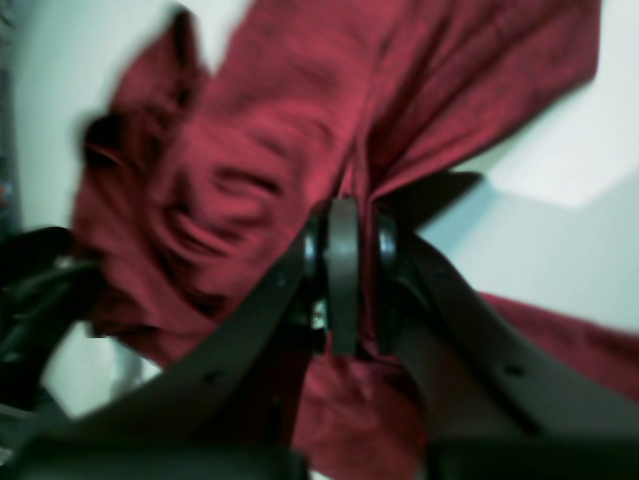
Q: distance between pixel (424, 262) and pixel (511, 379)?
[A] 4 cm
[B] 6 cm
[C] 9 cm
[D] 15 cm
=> A
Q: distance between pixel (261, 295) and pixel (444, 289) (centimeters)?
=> 4 cm.
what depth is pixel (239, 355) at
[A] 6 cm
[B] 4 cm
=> A
